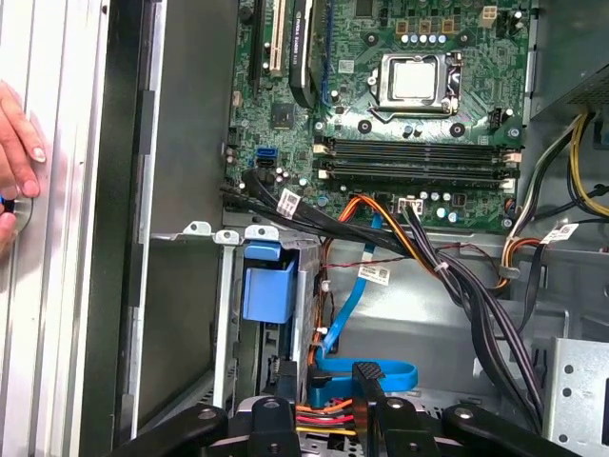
**How far off is the spot at (273,43) from whoever took this picture? A rough figure will do.**
324 mm.

**Work out how much farther the spot at (414,298) lies from the camera than the spot at (364,238) does. A rough figure will do.**
Estimated 66 mm.

**The spot at (402,207) vs the spot at (108,268): how much deeper into the scene is the first? A rough figure will do.**
106 mm farther.

**For the spot at (420,178) and the spot at (19,246), whose distance to the camera is larger?**
I'd go with the spot at (19,246).

**Not the pixel distance, the real one: how far is the spot at (402,207) from the spot at (414,298)? A rough figure will do.**
It's about 91 mm.

**distance from the spot at (108,268) to the spot at (19,246)? A rough figure will do.**
Somewhere around 301 mm.

**The spot at (420,178) and the spot at (273,43): distance? A rough figure will do.**
The distance is about 171 mm.

